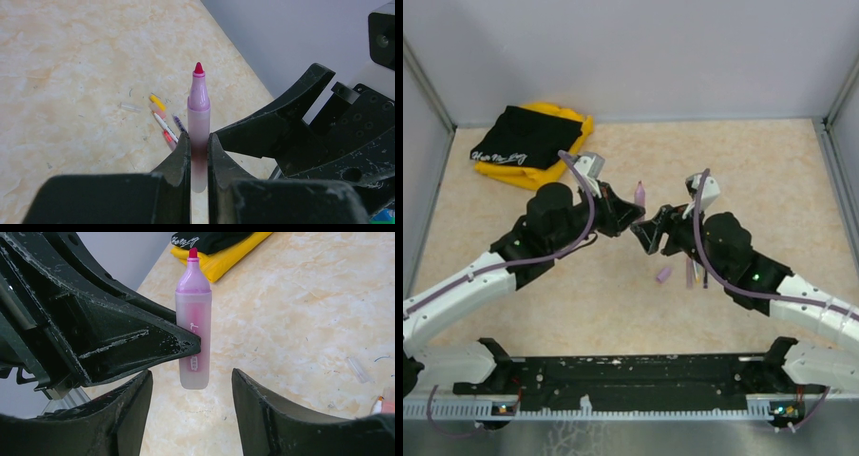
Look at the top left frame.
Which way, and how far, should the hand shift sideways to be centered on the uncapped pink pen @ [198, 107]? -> 0.1 centimetres left
